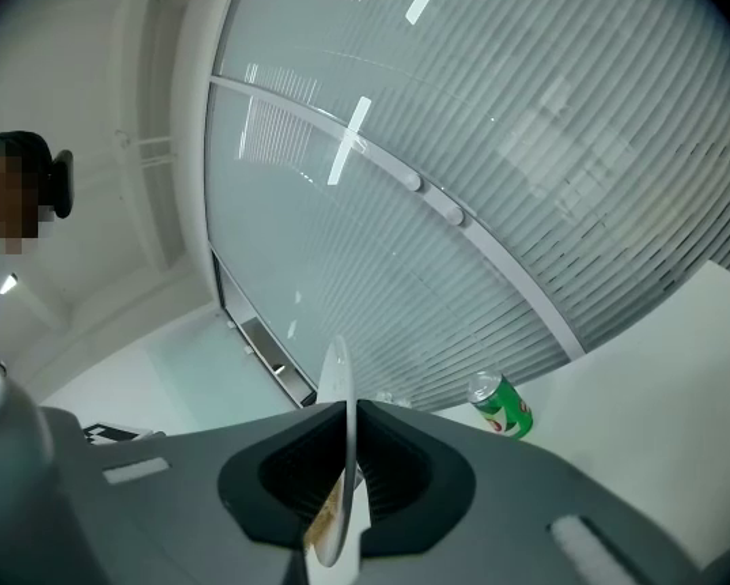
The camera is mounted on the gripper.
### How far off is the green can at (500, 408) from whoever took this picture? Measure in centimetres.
23 cm

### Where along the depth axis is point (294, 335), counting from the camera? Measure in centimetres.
98 cm

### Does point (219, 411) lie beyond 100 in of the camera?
no

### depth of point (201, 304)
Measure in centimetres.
193 cm

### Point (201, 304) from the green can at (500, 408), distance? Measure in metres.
2.64 m

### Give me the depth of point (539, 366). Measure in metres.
0.35 m

